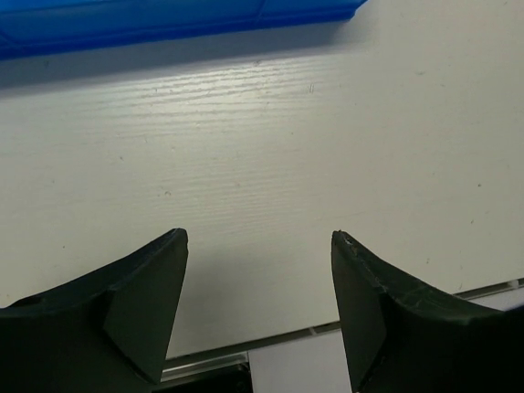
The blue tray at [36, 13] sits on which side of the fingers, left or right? Left.
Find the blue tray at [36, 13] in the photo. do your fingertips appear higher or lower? Lower.
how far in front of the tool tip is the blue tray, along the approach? 0.117m.
